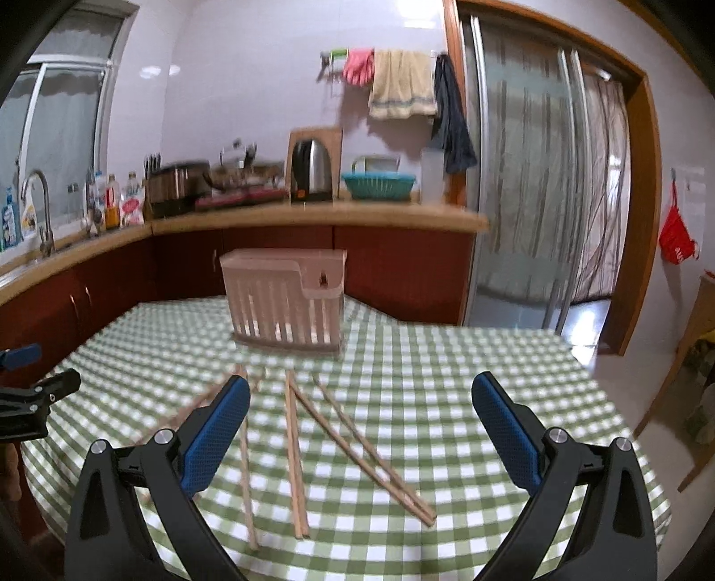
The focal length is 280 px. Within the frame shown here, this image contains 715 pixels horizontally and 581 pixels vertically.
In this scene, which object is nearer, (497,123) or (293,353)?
(293,353)

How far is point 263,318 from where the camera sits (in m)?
0.39

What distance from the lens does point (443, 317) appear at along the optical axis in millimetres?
772

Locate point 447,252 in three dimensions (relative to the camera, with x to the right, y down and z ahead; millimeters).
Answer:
(233, -131, 694)

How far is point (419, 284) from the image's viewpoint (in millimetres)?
741

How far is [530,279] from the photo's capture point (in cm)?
145.0

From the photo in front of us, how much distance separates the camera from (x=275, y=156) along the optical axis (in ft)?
3.83

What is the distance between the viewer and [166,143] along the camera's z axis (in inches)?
46.52

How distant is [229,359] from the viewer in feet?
1.29

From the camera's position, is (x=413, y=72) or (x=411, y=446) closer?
(x=411, y=446)

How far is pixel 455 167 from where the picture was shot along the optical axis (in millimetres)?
986

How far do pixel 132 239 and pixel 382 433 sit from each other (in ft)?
3.24

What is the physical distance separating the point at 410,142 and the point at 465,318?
3.457 ft

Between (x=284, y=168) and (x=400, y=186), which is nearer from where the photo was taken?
(x=400, y=186)

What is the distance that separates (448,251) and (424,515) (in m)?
0.63

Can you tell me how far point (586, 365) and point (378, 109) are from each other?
6.064 ft

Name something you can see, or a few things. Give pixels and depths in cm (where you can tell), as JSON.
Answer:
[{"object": "kitchen counter", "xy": [313, 214], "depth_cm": 69.0}, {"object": "sliding glass door", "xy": [544, 179]}]

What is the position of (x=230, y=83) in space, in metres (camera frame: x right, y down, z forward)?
(-0.705, -1.197, 1.015)
